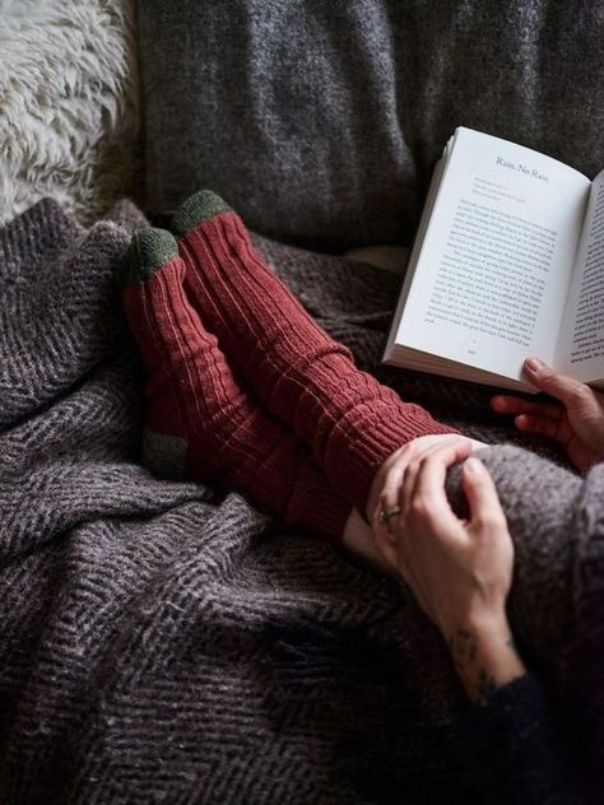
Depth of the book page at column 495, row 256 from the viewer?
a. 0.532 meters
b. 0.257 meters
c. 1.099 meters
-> c. 1.099 meters
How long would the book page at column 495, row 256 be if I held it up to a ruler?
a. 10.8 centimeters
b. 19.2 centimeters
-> b. 19.2 centimeters
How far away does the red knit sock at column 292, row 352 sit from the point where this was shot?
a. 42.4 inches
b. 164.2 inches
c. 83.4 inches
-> a. 42.4 inches
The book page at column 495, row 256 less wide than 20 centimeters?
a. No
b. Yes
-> b. Yes
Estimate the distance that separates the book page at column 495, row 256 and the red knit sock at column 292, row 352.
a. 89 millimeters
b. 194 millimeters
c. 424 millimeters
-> b. 194 millimeters
